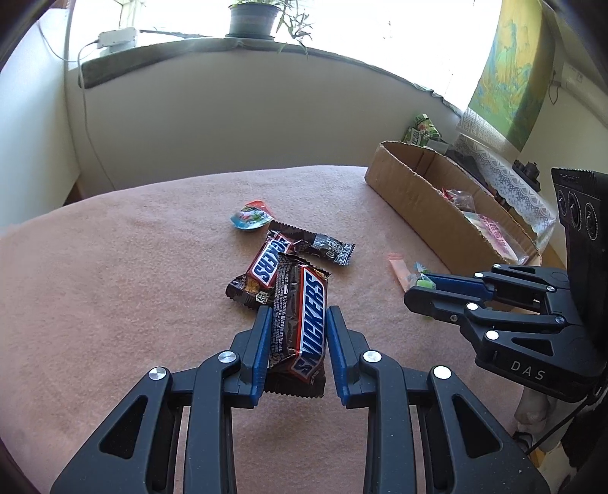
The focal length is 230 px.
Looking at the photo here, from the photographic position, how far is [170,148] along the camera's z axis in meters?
0.522

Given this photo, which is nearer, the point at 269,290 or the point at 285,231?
the point at 269,290

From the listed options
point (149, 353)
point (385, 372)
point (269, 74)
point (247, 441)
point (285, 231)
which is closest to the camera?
point (385, 372)

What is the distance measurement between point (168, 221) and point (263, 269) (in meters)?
0.111

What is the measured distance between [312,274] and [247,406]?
0.076 metres

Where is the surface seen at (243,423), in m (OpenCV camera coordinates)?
(-0.032, 0.099, 0.106)

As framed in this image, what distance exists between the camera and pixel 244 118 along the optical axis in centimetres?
56.0

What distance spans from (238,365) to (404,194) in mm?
252

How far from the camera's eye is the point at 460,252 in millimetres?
201

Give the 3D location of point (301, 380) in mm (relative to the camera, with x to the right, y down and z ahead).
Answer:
(1, 62, 101)

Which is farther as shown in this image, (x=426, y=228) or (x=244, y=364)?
(x=426, y=228)

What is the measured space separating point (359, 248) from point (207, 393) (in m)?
0.191

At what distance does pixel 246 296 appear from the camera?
6.14 inches

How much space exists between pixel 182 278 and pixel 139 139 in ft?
1.784

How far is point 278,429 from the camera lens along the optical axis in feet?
0.352

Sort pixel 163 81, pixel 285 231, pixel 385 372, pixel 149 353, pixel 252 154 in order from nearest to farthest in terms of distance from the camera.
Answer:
pixel 385 372 → pixel 149 353 → pixel 285 231 → pixel 163 81 → pixel 252 154

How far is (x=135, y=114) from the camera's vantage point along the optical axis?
40.3 cm

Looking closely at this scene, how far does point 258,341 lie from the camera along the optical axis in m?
0.089

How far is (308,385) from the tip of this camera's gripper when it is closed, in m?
0.042

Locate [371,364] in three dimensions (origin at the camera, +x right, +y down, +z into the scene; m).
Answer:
(0.025, 0.040, 0.073)

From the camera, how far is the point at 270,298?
6.12 inches

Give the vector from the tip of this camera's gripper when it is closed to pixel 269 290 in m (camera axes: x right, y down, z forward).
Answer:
(-0.020, -0.008, 0.027)

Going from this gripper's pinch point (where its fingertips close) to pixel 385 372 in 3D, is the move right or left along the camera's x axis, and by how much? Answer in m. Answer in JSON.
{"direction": "right", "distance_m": 0.029}

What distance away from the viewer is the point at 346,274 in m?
0.198

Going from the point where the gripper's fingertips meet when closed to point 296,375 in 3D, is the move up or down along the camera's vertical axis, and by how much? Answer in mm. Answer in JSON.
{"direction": "down", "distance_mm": 24}

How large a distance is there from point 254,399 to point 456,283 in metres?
0.150

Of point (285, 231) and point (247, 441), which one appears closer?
point (247, 441)
